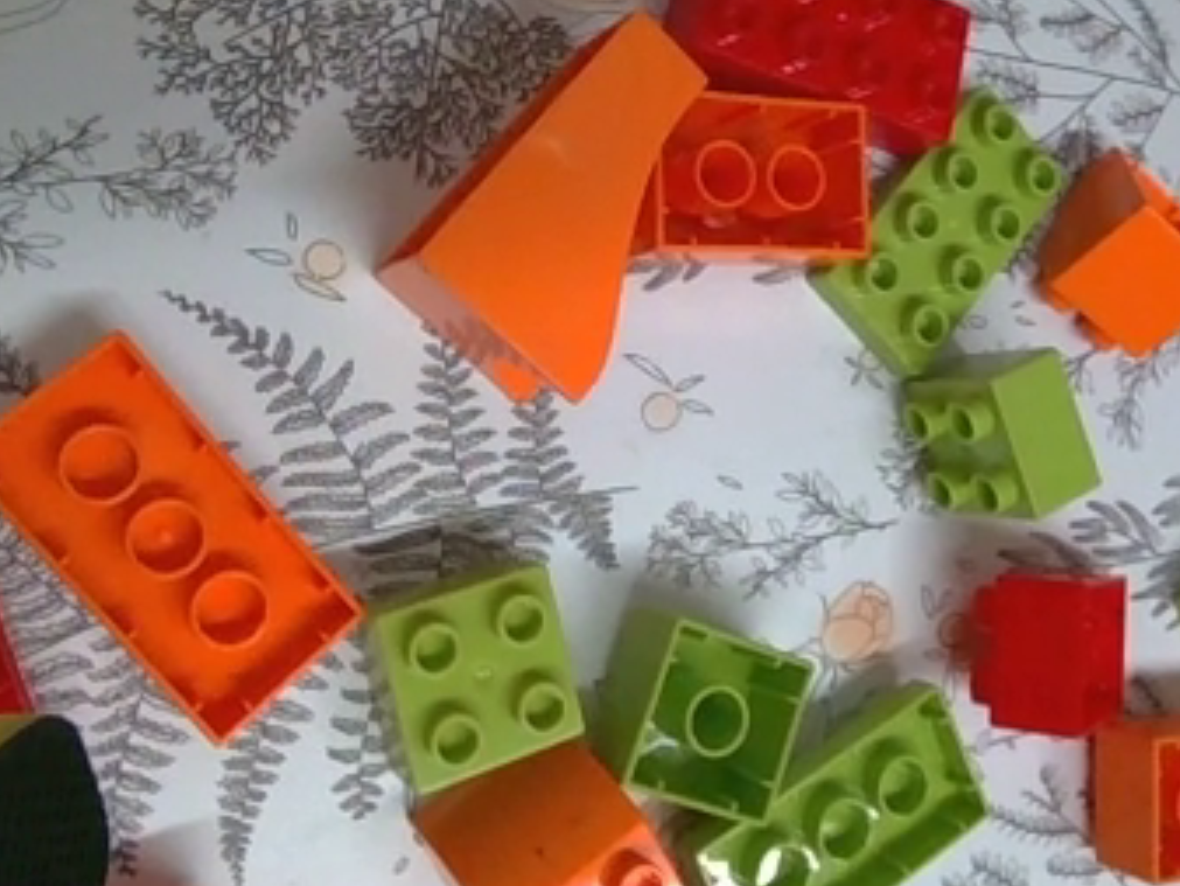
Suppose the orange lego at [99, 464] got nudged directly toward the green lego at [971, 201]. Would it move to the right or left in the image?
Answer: right
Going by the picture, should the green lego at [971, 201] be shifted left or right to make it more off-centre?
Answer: right
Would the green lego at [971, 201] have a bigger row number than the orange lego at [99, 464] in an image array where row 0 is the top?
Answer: no
